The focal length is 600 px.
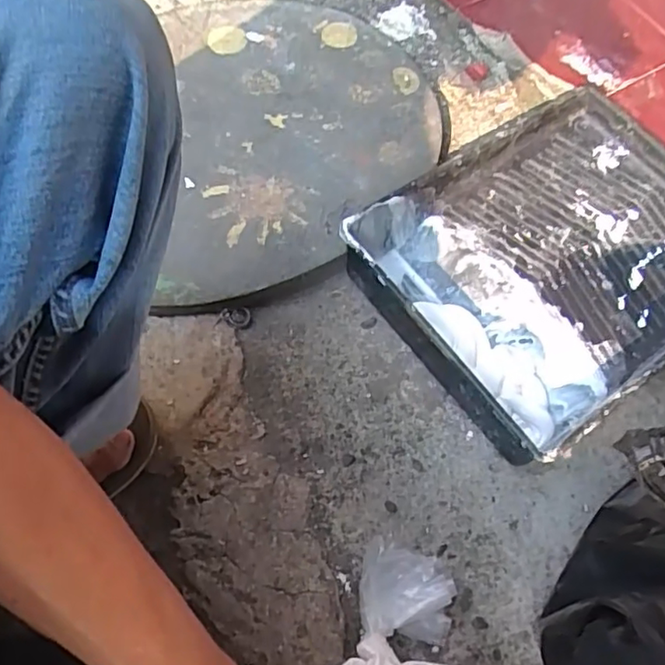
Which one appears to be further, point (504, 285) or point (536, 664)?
point (504, 285)

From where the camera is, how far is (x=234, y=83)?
2.327 ft

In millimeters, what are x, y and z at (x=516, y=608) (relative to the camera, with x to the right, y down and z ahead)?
(157, 235, 500)

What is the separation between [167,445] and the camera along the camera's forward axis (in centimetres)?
53.7

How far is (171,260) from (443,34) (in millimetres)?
470

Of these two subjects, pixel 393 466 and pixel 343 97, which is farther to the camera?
pixel 343 97

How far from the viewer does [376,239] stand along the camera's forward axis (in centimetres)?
64.1

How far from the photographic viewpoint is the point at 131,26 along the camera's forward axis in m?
0.257

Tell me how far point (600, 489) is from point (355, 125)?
0.458 metres

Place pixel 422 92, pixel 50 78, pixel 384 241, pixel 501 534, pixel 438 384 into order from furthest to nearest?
pixel 422 92
pixel 384 241
pixel 438 384
pixel 501 534
pixel 50 78

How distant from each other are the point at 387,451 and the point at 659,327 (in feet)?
0.950

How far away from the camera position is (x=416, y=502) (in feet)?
1.767

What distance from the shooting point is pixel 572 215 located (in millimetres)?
642

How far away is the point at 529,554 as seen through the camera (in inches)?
20.52

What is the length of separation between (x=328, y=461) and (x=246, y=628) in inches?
6.15

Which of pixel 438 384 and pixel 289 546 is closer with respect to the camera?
pixel 289 546

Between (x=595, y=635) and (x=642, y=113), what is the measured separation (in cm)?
59.3

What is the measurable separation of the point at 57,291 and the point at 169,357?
29.6 cm

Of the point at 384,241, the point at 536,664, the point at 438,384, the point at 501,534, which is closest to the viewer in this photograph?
the point at 536,664

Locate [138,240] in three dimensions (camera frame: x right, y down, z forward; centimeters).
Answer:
(-9.8, -4.6, 30.8)

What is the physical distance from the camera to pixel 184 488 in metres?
0.520

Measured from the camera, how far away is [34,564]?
0.237 meters

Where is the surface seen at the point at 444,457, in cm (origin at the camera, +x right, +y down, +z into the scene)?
(10.5, 11.8, 55.7)
